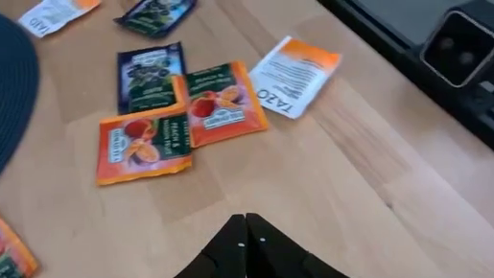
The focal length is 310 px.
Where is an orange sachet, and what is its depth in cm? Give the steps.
Pixel: (225, 110)
Endpoints: (188, 111), (255, 94)
Size in the image = √((255 - 188)² + (111 - 94)²) = 69 px
Physical size ≈ 5.7 cm
Depth = focal length × physical size / size in the image = 310 × 5.7 / 69 = 25.6 cm
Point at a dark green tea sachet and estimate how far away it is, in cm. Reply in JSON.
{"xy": [152, 18], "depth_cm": 32.8}
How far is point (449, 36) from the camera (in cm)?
22.1
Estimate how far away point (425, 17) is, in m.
0.283
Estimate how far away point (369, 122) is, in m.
0.238
